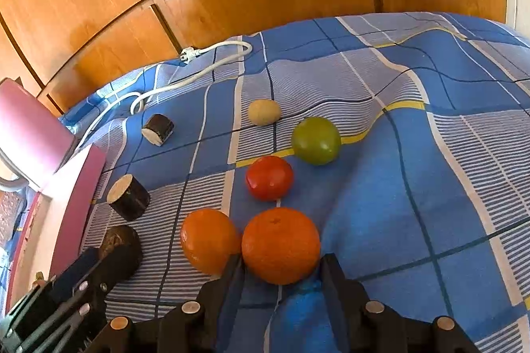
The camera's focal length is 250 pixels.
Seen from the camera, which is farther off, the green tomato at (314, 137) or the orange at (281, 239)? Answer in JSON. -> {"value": "green tomato"}
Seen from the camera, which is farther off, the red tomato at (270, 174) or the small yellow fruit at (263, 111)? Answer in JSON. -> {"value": "small yellow fruit"}
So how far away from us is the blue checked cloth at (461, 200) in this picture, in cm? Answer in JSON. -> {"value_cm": 11.9}
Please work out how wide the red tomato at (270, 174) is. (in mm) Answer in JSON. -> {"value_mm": 29}
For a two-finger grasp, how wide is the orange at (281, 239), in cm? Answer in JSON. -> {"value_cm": 3.7}
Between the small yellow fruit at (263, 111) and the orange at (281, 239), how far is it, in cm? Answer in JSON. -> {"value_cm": 12.9}
